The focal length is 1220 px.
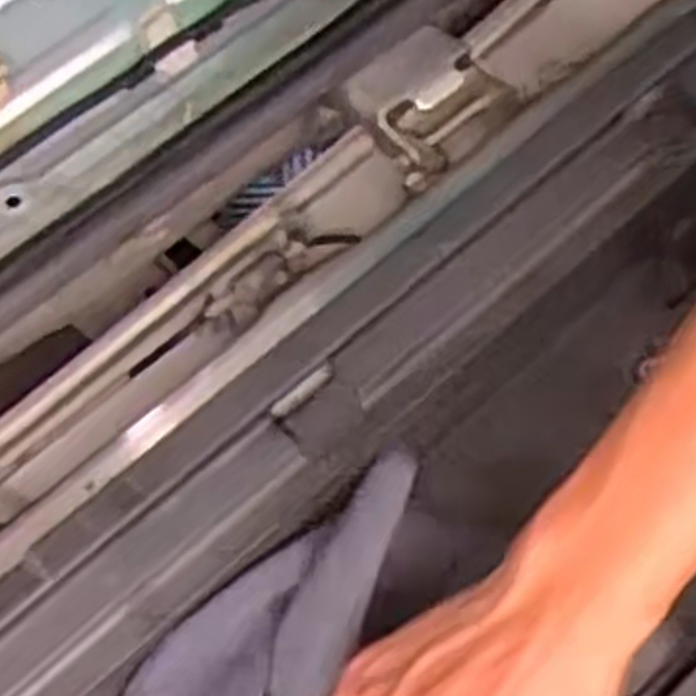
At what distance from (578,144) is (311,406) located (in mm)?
188

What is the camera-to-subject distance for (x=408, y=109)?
25.69 inches

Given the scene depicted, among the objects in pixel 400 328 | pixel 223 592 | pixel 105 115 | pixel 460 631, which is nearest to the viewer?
pixel 460 631

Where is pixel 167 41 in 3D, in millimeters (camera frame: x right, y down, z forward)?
(-93, -156, 633)

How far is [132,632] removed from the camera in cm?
46.4

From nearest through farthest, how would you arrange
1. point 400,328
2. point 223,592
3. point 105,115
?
point 223,592 < point 400,328 < point 105,115

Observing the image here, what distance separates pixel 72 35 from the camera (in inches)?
25.40

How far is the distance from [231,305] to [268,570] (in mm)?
155

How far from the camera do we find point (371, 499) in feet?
1.668

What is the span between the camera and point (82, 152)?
59.7 centimetres

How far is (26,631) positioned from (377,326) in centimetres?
20.0

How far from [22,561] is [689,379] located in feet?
0.838

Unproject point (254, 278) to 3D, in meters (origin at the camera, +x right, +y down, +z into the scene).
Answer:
(-0.045, -0.034, 0.594)

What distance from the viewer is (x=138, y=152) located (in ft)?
1.947

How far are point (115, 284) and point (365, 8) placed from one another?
196 mm

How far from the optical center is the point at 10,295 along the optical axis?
54.4 cm

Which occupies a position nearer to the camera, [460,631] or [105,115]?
[460,631]

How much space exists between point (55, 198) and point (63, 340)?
108mm

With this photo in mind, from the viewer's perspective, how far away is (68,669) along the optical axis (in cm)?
45.2

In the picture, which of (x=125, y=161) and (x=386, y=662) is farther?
(x=125, y=161)

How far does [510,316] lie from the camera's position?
559 mm

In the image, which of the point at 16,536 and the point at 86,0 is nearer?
the point at 16,536

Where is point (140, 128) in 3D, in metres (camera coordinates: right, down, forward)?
(-0.102, -0.107, 0.603)
